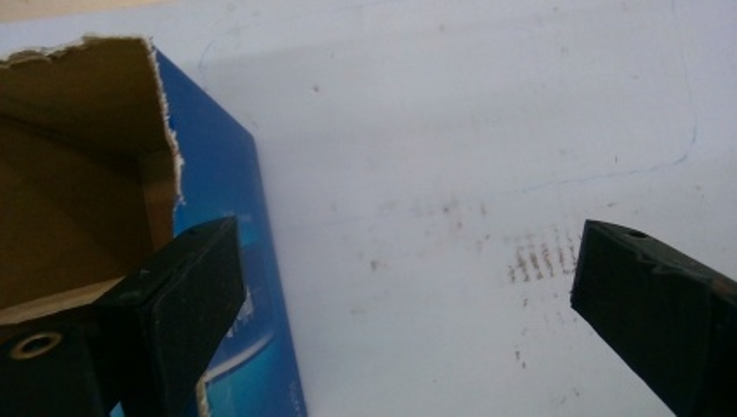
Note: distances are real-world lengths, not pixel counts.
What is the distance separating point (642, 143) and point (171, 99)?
1.188ft

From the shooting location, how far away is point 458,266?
0.318m

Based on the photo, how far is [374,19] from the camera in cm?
32.1

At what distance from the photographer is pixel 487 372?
1.039 feet

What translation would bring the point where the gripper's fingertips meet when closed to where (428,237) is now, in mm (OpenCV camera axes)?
(40, 16, 205)

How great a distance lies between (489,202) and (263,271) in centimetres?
19.1

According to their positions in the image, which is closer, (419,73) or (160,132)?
(160,132)

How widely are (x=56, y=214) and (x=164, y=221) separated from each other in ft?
0.304

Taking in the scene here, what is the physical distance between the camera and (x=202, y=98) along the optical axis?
20.4 cm

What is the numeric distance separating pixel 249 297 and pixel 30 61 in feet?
0.489

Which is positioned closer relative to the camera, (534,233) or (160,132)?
(160,132)

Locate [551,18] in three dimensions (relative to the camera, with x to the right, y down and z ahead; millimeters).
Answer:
(159, -166, 326)

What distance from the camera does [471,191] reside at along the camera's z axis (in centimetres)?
32.0

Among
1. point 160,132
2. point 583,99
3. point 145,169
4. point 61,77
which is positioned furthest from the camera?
point 583,99

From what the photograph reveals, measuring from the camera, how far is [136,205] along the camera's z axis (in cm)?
29.2

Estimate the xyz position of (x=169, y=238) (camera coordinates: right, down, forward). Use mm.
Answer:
(-160, 24, 301)

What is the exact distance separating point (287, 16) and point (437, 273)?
9.91 inches

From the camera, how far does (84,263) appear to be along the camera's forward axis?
0.228 m

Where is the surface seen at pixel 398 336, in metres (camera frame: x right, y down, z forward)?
(0.025, 0.106, 0.315)

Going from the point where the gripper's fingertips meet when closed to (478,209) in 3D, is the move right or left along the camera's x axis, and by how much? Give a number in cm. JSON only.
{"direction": "right", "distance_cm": 8.3}

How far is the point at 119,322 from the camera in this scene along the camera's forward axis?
0.057 metres

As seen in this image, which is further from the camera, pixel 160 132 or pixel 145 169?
pixel 145 169

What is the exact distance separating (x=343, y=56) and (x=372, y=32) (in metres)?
0.033

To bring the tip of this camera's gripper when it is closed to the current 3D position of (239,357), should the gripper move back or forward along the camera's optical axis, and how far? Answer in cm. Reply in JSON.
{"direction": "forward", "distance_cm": 7.6}

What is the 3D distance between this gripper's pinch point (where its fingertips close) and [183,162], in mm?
107

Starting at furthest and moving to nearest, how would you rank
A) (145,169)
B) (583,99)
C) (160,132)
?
(583,99), (145,169), (160,132)

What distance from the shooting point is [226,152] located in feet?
0.759
